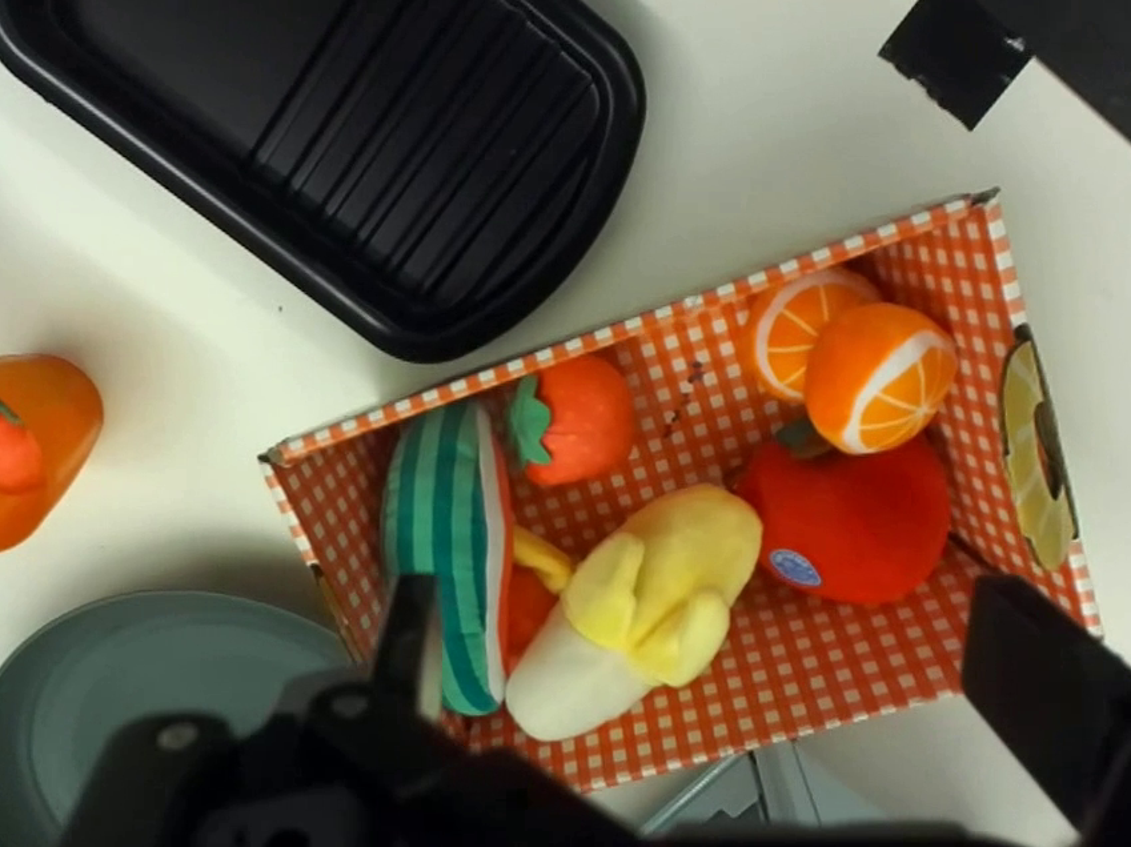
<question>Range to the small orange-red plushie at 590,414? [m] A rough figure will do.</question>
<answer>0.39 metres.</answer>
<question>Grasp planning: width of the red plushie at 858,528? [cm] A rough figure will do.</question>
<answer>7 centimetres.</answer>
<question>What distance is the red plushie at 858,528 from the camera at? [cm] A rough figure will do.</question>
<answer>37 centimetres.</answer>
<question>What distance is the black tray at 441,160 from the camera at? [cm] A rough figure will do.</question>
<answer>41 centimetres.</answer>
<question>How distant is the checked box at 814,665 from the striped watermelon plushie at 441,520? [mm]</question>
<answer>165 millimetres.</answer>
